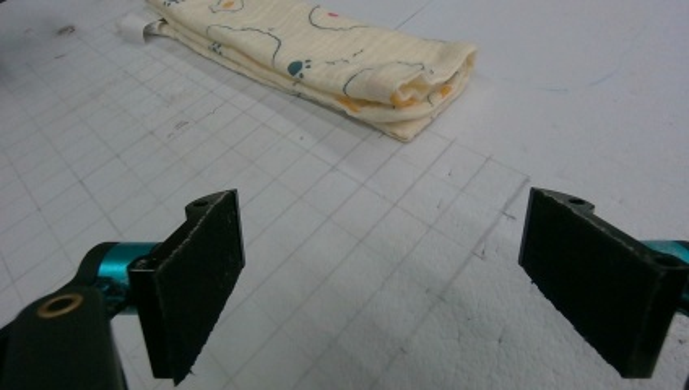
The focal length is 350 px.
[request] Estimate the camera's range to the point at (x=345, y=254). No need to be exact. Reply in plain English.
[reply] Roughly 15 cm.
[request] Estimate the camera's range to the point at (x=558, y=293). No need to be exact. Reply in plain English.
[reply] Roughly 8 cm.
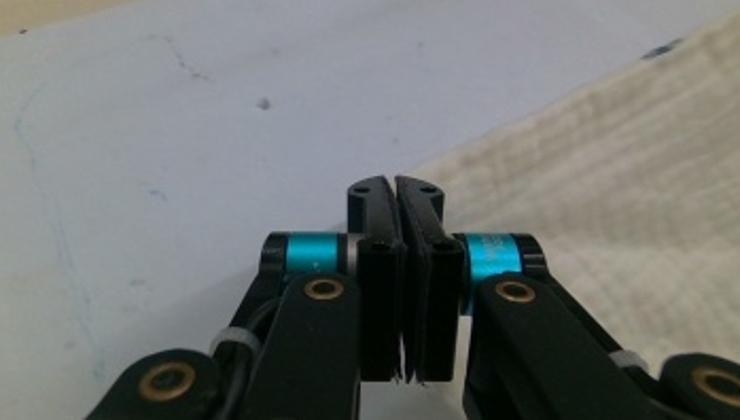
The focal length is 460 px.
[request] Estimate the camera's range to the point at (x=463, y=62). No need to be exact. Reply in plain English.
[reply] Roughly 22 cm.
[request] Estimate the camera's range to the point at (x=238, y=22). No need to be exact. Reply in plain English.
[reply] Roughly 22 cm.
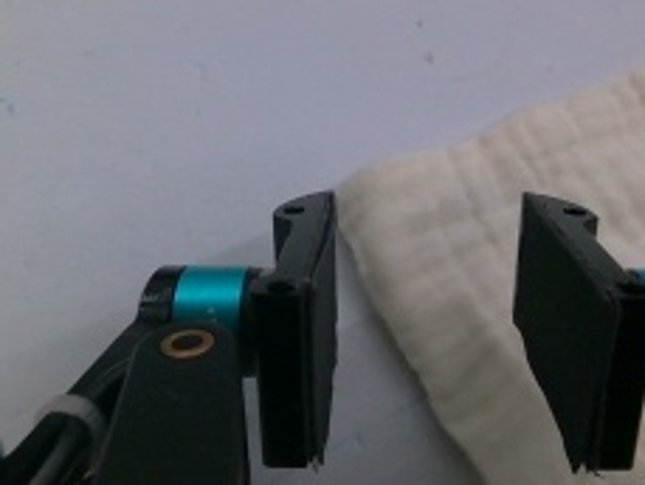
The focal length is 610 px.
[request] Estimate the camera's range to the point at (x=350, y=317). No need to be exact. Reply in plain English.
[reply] Roughly 12 cm.
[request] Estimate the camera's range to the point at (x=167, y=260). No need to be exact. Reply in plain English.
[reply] Roughly 12 cm.
